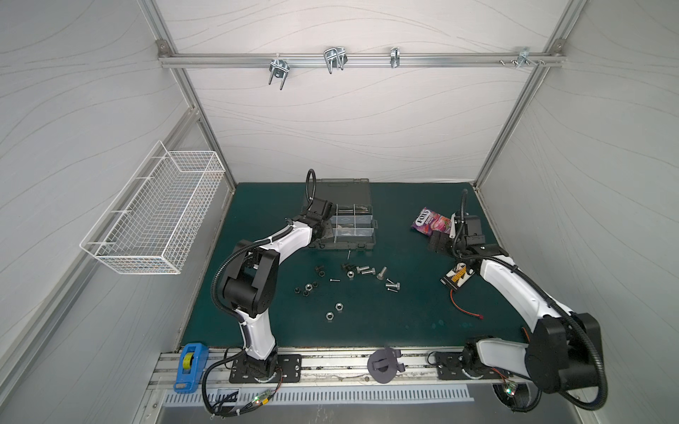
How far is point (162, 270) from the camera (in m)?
0.598
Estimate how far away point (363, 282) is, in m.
0.931
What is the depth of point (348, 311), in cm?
86.7
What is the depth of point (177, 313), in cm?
86.0
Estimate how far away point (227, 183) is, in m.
1.238
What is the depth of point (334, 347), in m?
0.791
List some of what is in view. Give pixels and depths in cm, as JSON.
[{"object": "black screws pile", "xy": [347, 265], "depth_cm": 95.6}, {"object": "white slotted cable duct", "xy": [180, 398], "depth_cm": 70.6}, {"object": "white wire basket", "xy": [154, 223], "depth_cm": 70.3}, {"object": "purple Fox's candy bag", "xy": [428, 221], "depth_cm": 106.8}, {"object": "silver hex bolt pair", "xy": [390, 285], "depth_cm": 91.8}, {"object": "black round cap", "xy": [383, 365], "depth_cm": 73.9}]
